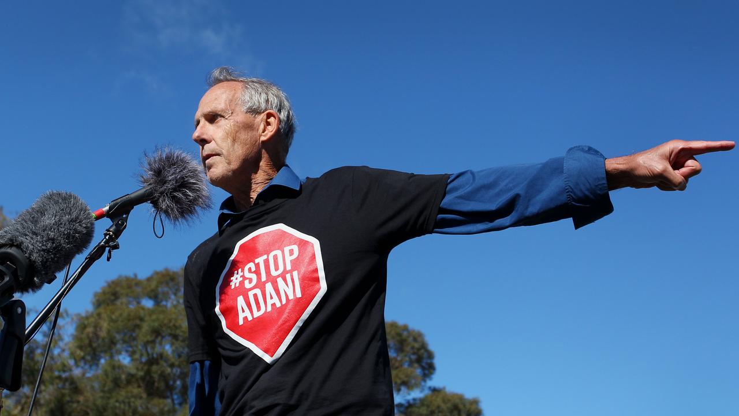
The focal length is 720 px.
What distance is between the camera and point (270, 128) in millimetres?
3592

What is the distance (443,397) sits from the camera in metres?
31.9

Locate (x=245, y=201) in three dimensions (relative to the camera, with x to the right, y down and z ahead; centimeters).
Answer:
(-61, -3, 351)

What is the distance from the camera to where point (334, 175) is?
10.4 ft

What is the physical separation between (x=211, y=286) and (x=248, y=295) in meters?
0.31

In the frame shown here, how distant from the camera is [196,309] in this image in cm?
332

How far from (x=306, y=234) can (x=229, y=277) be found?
0.43m

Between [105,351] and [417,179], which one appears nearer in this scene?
[417,179]

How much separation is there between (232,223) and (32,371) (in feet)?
57.1

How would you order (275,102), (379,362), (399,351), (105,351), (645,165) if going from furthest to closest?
(399,351) → (105,351) → (275,102) → (379,362) → (645,165)

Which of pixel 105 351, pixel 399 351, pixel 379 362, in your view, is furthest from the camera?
pixel 399 351

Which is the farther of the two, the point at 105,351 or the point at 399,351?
the point at 399,351

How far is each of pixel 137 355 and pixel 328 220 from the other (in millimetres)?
22365

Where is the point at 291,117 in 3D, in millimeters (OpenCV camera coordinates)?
(-411, -474, 3771)

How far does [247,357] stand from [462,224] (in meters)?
1.00

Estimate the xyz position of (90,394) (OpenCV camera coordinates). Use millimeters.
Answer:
(-8554, 5735, 22062)

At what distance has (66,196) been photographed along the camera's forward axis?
285 centimetres

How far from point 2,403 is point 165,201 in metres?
1.06

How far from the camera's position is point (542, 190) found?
2.54 metres

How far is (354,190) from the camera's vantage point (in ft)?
9.86

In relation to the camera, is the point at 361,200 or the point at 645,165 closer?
the point at 645,165

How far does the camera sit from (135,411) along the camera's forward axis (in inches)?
873

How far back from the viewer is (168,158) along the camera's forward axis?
3332 mm
